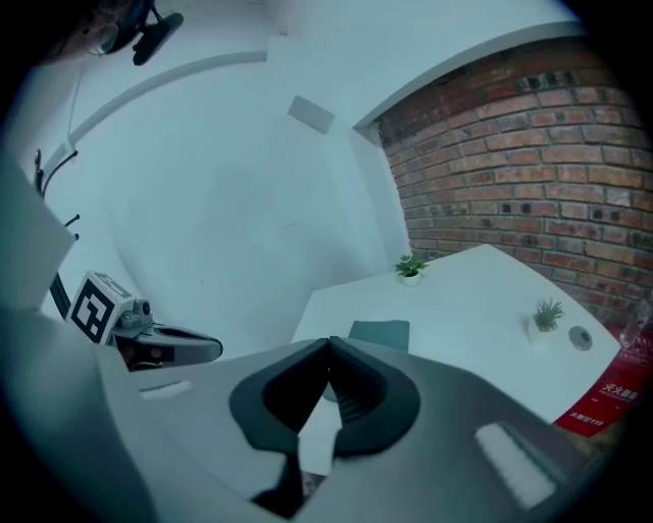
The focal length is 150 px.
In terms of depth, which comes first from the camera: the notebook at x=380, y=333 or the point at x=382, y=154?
the notebook at x=380, y=333
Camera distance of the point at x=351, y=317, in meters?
0.458 m
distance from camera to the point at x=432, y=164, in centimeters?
53.8 cm
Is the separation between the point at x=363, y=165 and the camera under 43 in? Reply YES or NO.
YES
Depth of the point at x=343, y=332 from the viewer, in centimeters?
41.2 cm
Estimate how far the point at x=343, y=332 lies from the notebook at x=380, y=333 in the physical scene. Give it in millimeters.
106 mm
